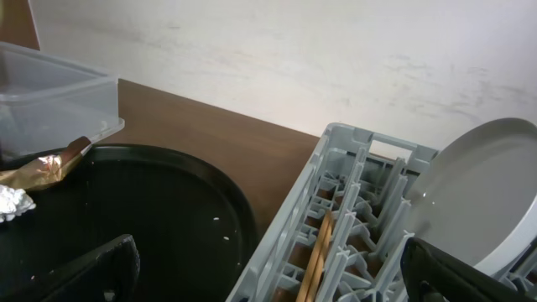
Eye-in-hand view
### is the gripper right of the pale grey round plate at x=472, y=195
No

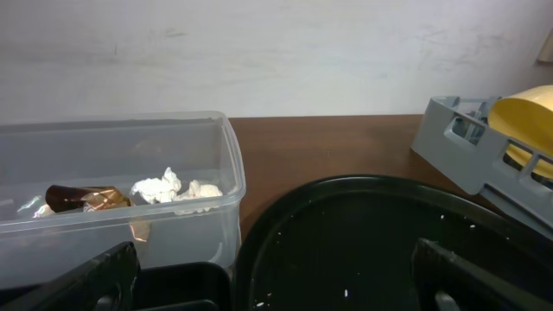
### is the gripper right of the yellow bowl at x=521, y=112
No

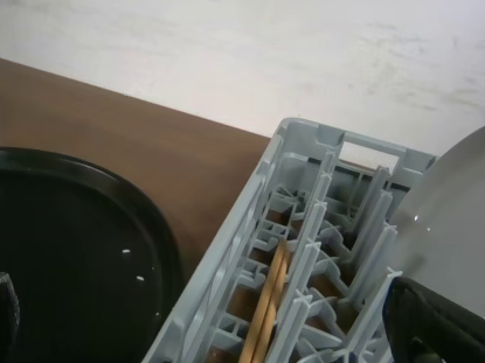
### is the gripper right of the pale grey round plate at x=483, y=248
No

